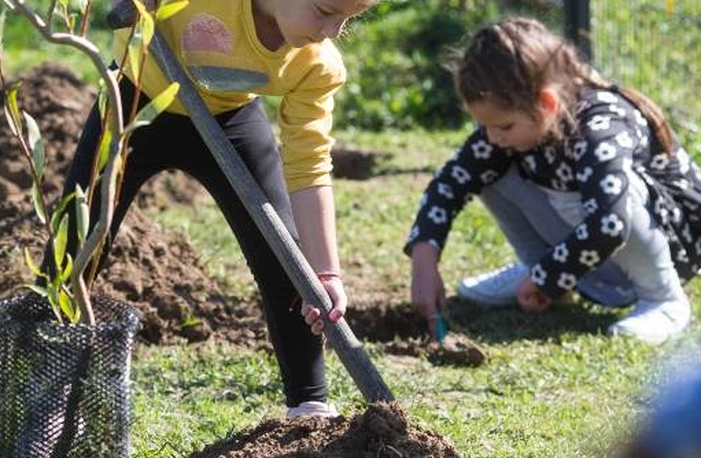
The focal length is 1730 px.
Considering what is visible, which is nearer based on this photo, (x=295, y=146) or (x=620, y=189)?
(x=295, y=146)

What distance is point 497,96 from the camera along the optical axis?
4.92m

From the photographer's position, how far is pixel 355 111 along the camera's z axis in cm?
741

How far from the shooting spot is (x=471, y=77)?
493 centimetres

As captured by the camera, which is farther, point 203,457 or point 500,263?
point 500,263

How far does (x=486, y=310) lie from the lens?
17.5 feet

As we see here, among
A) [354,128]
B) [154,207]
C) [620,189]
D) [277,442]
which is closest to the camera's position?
[277,442]

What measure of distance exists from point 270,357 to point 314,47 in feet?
3.75

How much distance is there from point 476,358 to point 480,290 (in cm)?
56

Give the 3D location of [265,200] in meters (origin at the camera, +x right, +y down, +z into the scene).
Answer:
(-0.19, -0.06, 3.84)

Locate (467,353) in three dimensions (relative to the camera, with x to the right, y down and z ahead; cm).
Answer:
(32, 34, 479)

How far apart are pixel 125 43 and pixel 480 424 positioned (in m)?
1.34

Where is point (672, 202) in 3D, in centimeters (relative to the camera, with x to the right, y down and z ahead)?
(98, -8, 527)

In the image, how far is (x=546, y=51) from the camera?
4.95 meters

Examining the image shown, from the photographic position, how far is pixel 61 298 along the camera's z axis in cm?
306

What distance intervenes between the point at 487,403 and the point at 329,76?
3.33ft

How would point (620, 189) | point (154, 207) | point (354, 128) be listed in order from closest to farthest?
1. point (620, 189)
2. point (154, 207)
3. point (354, 128)

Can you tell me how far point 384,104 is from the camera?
7413mm

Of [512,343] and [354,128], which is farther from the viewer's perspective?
[354,128]

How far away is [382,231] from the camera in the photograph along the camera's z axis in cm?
605

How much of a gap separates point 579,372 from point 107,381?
199 centimetres

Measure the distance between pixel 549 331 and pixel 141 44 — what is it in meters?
2.32

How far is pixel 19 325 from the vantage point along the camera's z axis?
3029mm
